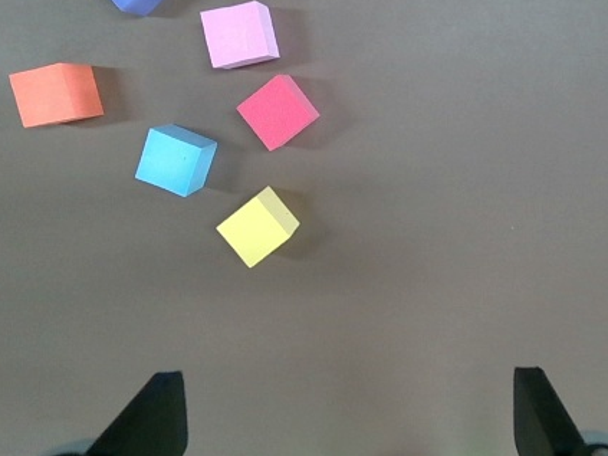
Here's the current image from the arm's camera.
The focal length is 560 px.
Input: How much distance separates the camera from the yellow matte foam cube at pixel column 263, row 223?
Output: about 62.0 cm
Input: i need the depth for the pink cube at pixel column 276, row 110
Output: about 60.1 cm
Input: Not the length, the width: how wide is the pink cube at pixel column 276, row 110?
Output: about 6.6 cm
